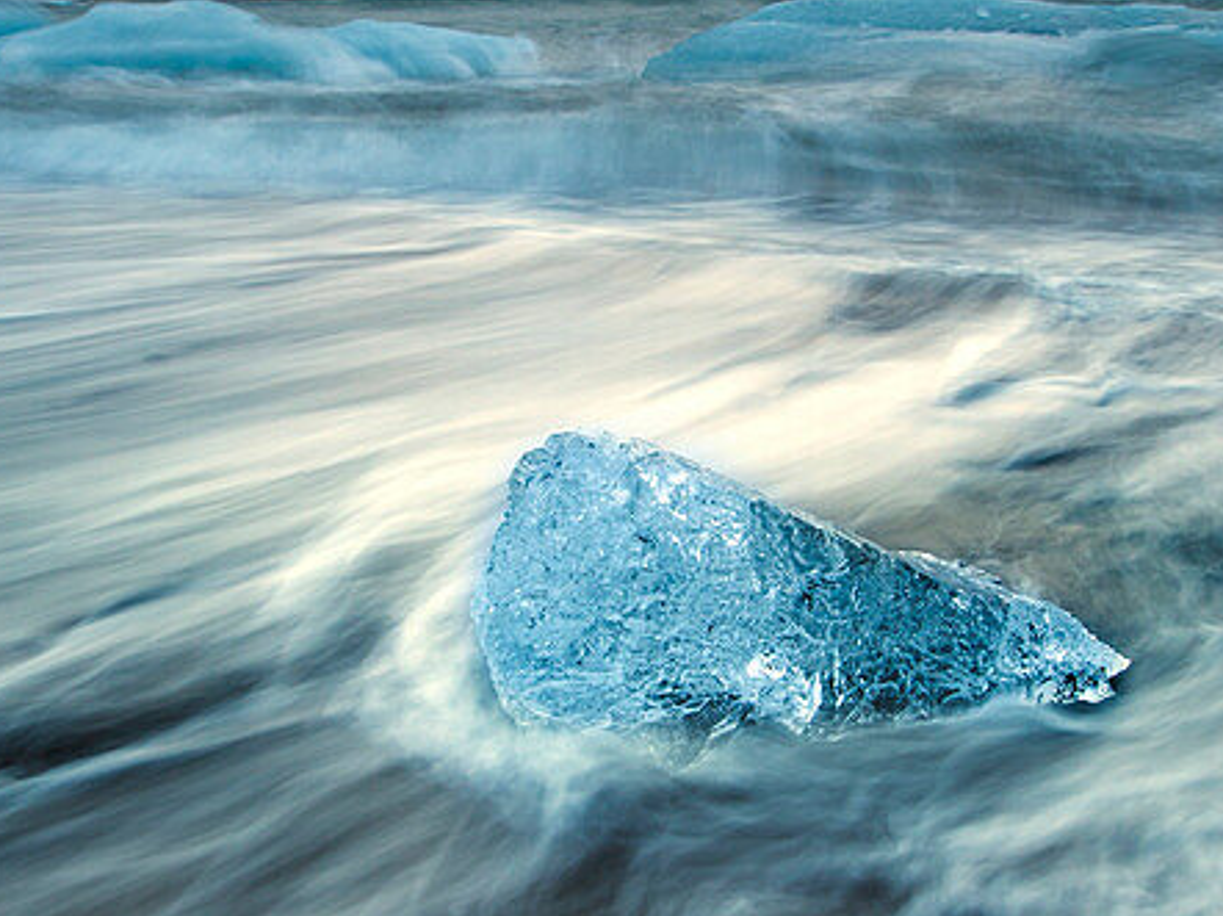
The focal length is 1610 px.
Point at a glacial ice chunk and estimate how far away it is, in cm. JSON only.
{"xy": [740, 607], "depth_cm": 211.9}
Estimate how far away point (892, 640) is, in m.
2.17
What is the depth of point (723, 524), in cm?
210.9
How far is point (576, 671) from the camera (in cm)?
217.8
